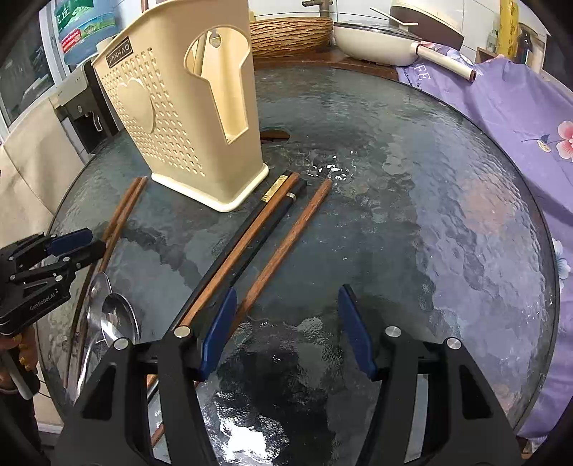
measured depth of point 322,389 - 10 centimetres
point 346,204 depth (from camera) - 17 centimetres
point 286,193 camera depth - 17 centimetres
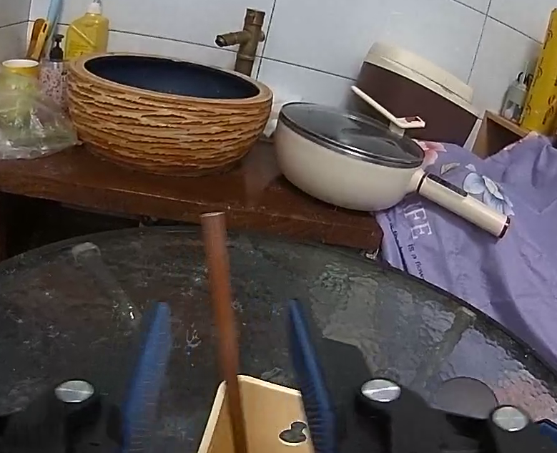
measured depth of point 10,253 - 72 centimetres
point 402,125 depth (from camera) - 79 centimetres
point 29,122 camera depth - 63 centimetres
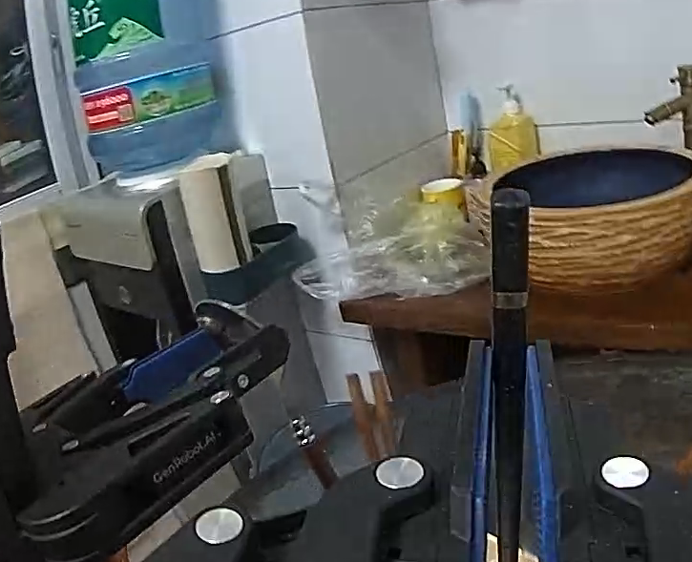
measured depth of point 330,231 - 104 centimetres
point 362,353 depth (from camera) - 114 centimetres
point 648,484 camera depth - 7 centimetres
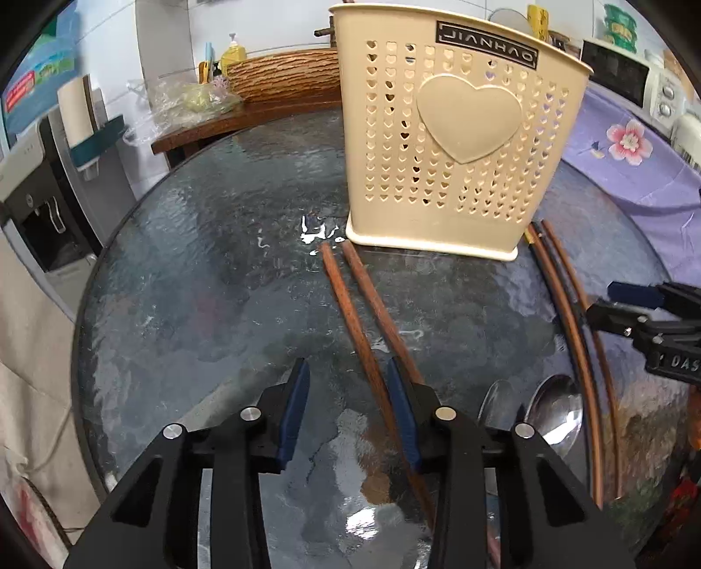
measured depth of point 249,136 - 38 centimetres
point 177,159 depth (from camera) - 59 centimetres
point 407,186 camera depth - 15 centimetres
